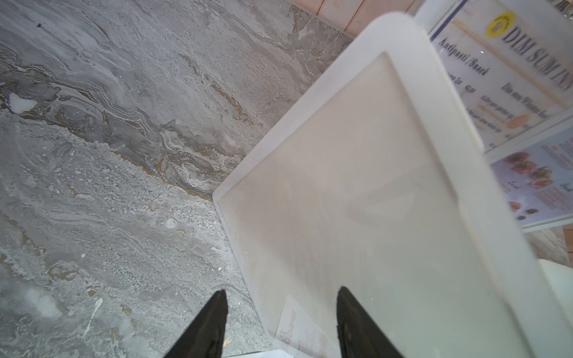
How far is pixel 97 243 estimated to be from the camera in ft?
0.629

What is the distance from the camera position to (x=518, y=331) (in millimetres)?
67

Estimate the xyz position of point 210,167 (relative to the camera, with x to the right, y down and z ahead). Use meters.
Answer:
(-0.086, -0.018, 0.241)

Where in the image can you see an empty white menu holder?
(372, 186)

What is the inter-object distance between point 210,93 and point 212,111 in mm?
23

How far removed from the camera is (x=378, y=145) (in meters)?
0.081

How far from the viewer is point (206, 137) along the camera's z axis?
0.810ft

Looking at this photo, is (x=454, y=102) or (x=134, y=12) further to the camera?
(x=134, y=12)

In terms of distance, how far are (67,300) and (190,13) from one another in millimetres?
338

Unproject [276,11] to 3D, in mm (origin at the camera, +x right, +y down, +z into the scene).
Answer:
(-8, -262, 326)

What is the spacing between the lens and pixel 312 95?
3.73 inches

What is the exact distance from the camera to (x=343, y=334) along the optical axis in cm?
8.4

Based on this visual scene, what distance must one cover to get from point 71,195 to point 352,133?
0.848ft

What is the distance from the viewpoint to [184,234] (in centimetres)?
21.7

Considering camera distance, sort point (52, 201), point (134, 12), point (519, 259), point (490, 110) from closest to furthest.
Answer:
point (519, 259), point (490, 110), point (52, 201), point (134, 12)

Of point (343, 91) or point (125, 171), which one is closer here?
point (343, 91)

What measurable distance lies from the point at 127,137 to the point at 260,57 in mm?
203

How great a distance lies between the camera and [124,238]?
200mm
